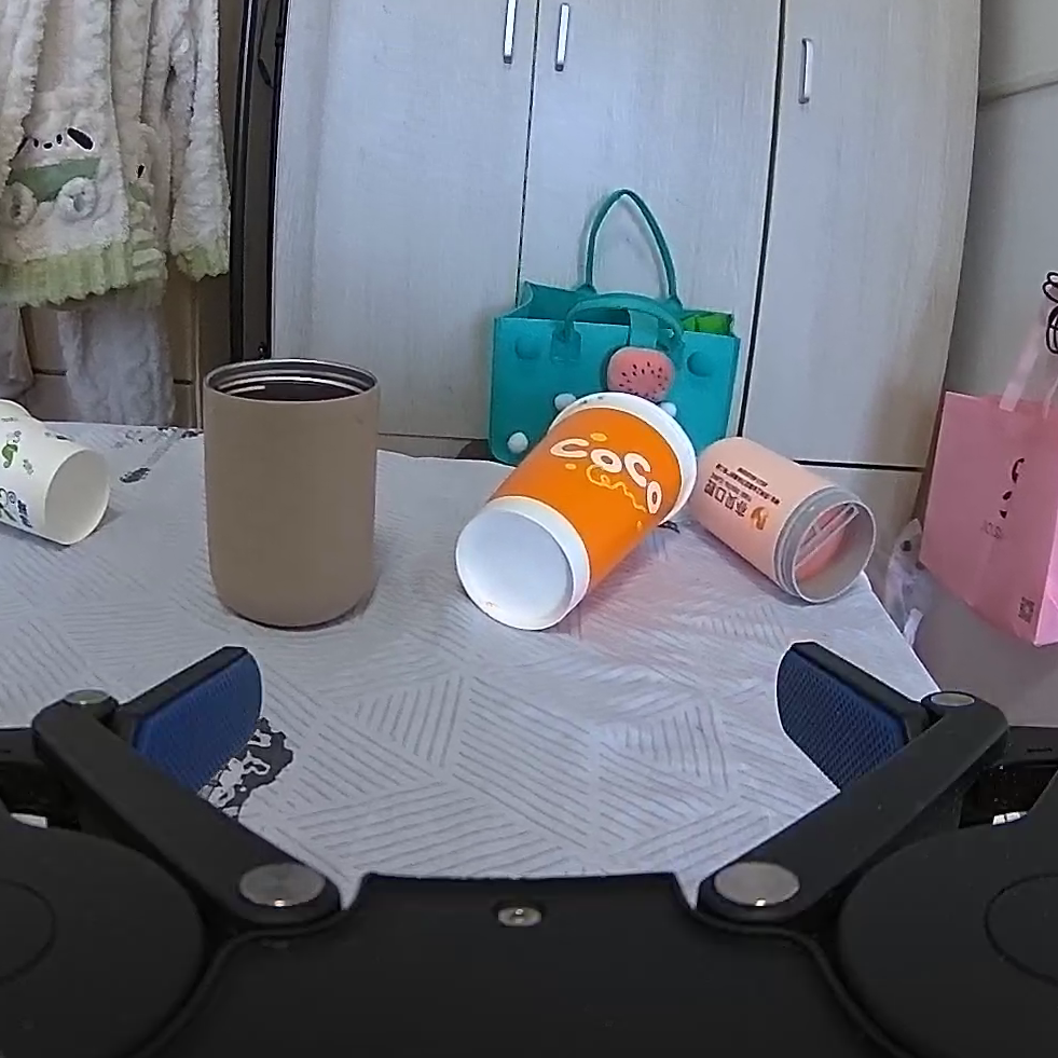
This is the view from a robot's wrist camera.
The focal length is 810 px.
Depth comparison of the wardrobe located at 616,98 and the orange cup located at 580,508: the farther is the wardrobe.
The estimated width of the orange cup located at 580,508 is 7 cm.
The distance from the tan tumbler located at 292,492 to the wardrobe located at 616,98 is 90 cm.
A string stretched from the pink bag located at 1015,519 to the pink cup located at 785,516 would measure 63 cm.
